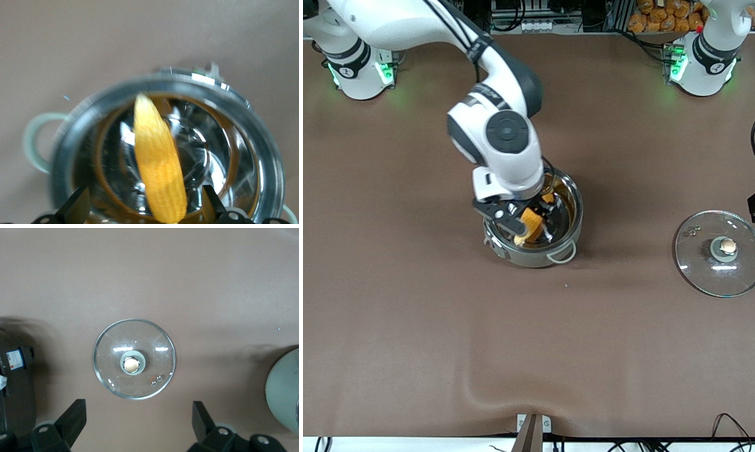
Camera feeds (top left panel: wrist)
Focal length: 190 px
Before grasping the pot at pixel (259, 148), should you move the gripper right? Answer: yep
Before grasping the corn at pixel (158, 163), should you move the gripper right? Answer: yep
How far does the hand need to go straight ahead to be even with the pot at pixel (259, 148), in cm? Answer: about 2.7 centimetres
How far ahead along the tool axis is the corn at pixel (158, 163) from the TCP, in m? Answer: about 0.034 metres
